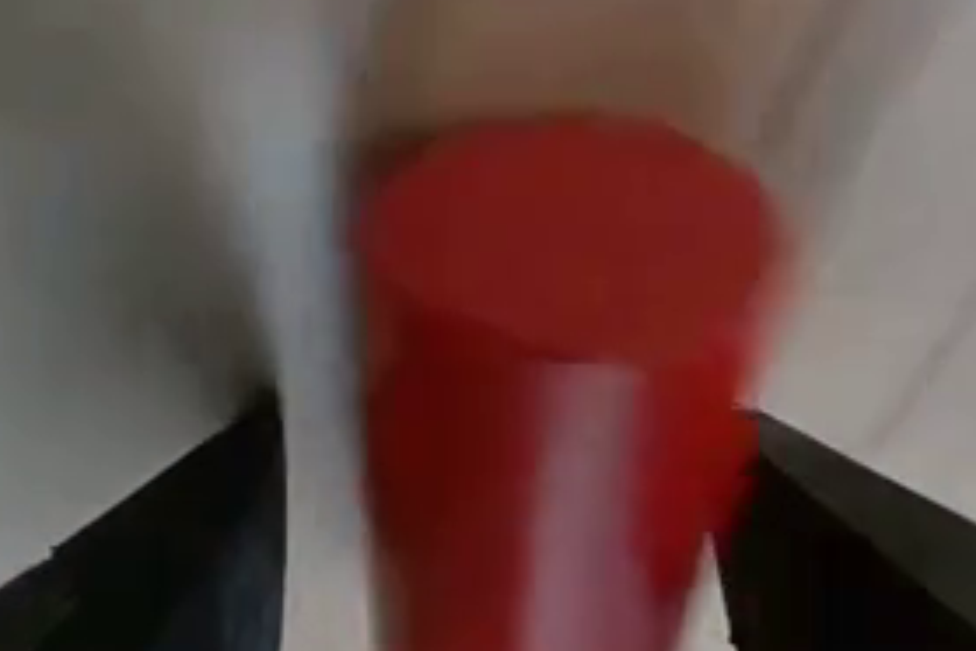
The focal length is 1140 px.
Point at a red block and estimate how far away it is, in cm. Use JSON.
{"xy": [561, 442], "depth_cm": 7.9}
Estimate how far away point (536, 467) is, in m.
0.081
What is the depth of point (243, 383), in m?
0.108
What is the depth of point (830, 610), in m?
0.081
